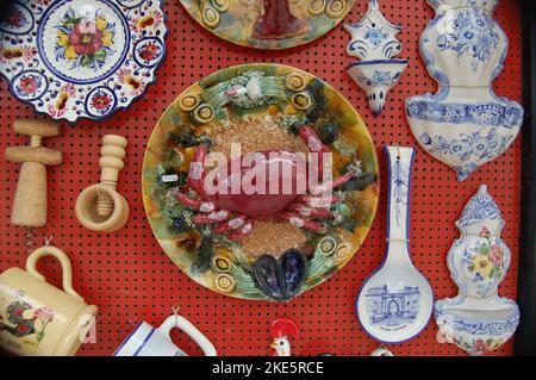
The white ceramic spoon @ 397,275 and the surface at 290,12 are 35.5 centimeters apart.
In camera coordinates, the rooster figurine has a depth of 64.5 centimeters.
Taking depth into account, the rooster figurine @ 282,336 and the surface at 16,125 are 40.4 centimeters apart.
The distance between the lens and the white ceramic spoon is 66.6 centimeters.
